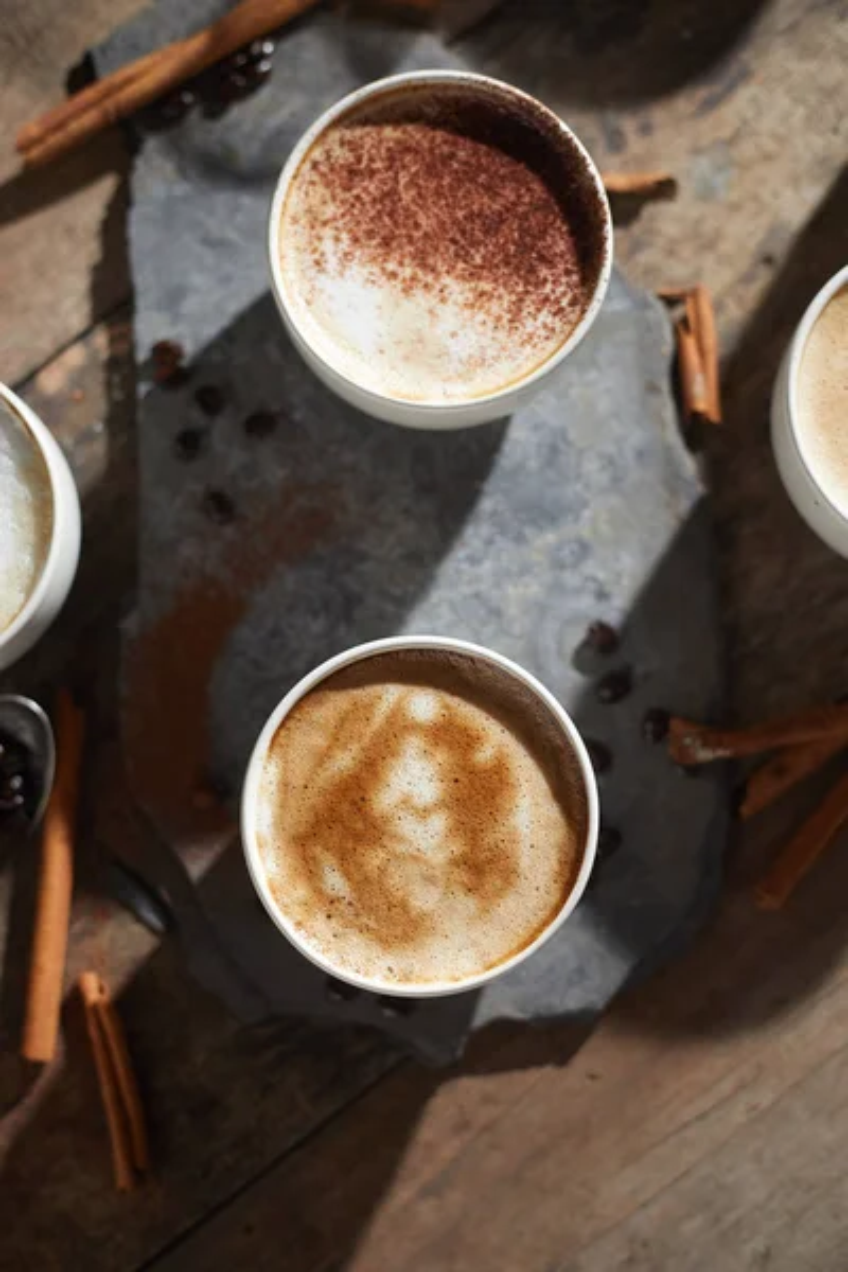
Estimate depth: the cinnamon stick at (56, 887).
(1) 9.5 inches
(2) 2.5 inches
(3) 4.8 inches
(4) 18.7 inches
4
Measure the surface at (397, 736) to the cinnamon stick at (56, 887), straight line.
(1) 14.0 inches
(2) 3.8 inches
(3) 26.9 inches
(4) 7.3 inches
2
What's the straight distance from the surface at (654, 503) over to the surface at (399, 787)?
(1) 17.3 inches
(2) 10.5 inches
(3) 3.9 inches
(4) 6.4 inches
3
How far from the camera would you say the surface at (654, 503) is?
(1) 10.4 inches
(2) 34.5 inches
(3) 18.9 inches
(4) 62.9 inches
3
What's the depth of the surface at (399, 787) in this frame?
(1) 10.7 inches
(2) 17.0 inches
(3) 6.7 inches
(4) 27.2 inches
2
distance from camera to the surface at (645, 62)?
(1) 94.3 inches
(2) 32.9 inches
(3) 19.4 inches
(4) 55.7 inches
3
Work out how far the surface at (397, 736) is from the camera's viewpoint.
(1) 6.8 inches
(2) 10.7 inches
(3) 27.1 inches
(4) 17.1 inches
4
